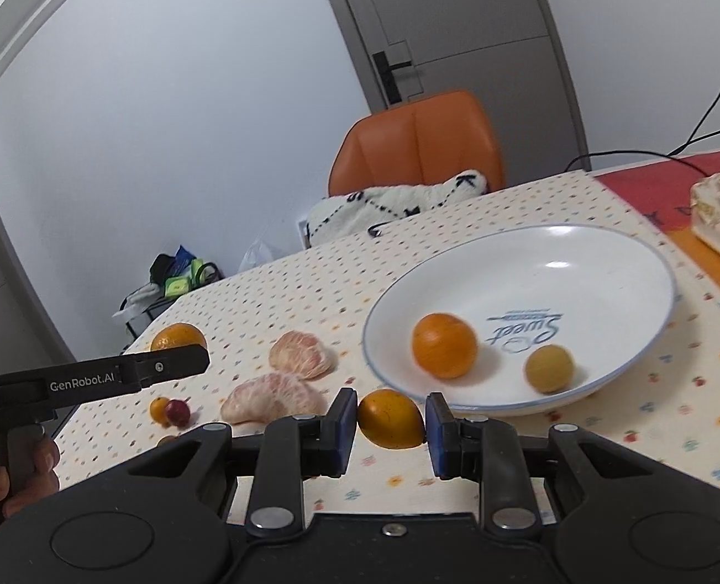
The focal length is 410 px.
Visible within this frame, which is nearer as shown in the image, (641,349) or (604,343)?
(641,349)

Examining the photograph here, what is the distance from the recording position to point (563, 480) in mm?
70

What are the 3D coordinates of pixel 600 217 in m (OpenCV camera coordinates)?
(0.253, -0.081, 0.380)

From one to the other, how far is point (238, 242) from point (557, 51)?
5.739 feet

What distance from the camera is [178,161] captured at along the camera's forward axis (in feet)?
6.096

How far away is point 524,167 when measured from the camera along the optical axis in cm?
167.3

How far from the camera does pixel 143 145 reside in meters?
1.834

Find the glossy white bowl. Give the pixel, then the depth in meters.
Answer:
[603,267], 0.266 meters

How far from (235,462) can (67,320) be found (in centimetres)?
309.6

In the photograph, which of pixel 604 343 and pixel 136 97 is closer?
pixel 604 343

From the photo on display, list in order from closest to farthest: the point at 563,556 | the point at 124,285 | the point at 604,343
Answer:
the point at 563,556 < the point at 604,343 < the point at 124,285

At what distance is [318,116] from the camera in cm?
170.3

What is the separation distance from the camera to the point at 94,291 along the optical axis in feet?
7.505

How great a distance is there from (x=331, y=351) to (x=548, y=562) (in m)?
0.313

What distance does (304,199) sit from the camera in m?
1.881

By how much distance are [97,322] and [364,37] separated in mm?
2376

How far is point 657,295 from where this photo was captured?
7.84 inches

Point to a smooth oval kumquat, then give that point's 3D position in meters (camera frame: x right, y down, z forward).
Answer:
(391, 418), at (0.010, 0.040, 0.125)

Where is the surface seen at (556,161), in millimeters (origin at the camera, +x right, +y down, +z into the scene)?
(869, -594, 1636)
